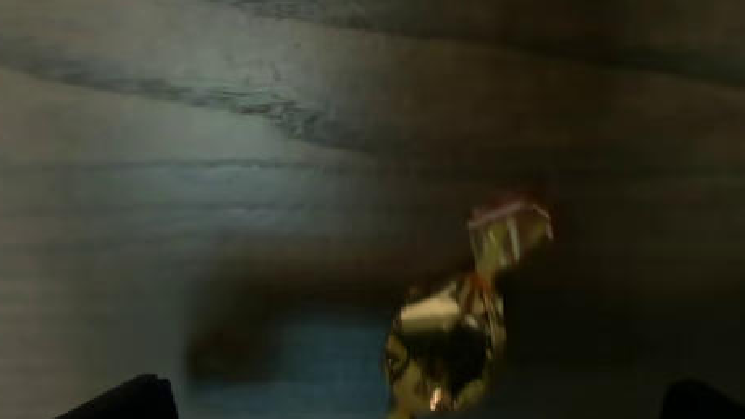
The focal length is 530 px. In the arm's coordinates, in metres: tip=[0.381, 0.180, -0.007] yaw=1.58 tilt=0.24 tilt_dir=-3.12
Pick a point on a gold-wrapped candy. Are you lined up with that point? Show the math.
Gold-wrapped candy: pixel (446, 343)
Spot straight below the gripper: (428, 378)
Gap right in the image ~ 0.003 m
Gap up in the image ~ 0.009 m
Image right, in the arm's axes = (cos(yaw), sin(yaw)) = (cos(1.58), sin(1.58)) = (-0.009, 1.000)
Image up, in the arm's axes = (-sin(yaw), cos(yaw)) = (-1.000, -0.009)
Move = gap right * image right + gap up * image up = 0.003 * (-0.009, 1.000) + 0.009 * (-1.000, -0.009) = (-0.009, 0.003) m
Target = tip + move = (0.381, 0.180) + (-0.009, 0.003) = (0.372, 0.183) m
Length of the move = sqrt((-0.009)**2 + 0.003**2) = 0.009 m
Lined up (within 0.02 m)? 0.009 < 0.02, so yes
